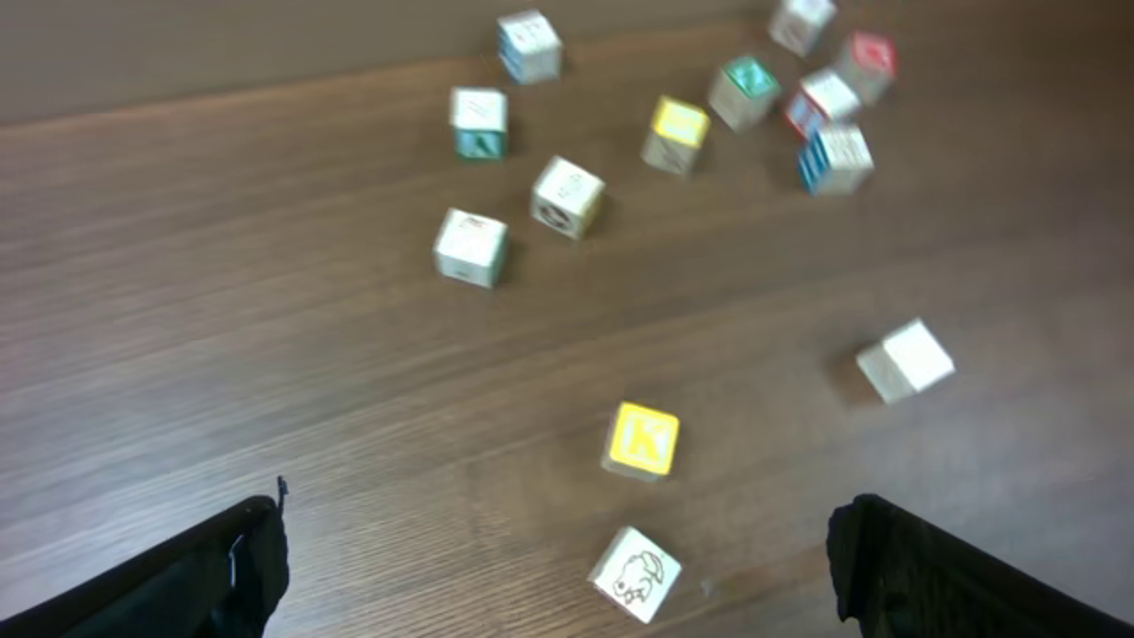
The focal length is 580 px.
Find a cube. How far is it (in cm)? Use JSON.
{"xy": [635, 573], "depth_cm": 25.6}
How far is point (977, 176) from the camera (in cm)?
40.6
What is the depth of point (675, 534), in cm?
29.4
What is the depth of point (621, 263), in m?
0.353
